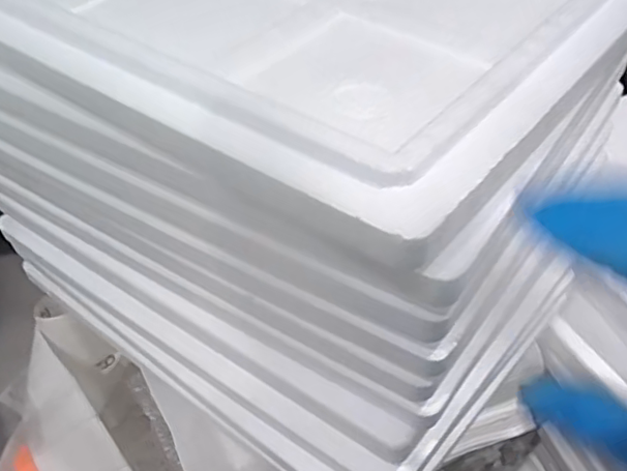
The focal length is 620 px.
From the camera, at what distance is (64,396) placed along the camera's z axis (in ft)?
1.750

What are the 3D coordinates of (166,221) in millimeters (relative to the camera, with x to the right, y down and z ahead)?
(-80, -5, 345)

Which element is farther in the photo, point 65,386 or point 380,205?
point 65,386

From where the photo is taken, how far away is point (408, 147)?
25.2cm

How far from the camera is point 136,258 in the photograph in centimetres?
40.2

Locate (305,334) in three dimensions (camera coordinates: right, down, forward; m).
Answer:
(-0.004, 0.056, 0.337)

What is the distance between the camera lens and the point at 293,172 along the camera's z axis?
0.831 feet

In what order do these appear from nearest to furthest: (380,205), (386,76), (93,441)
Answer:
1. (380,205)
2. (386,76)
3. (93,441)

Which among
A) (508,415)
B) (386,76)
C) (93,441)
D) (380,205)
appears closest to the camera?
(380,205)

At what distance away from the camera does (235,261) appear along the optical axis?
1.080 ft

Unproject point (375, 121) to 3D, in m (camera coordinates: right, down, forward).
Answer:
(0.027, -0.046, 0.278)

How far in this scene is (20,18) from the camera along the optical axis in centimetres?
34.0

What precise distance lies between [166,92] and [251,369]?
175mm

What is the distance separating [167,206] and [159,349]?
15.0cm

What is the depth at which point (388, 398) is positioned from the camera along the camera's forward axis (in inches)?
12.85

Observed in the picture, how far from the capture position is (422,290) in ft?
0.833

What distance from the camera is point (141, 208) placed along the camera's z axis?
351mm

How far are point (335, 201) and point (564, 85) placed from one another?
130 millimetres

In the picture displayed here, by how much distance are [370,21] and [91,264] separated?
25.1cm

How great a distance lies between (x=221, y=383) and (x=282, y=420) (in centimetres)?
5.4

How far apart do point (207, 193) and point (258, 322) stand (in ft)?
0.304
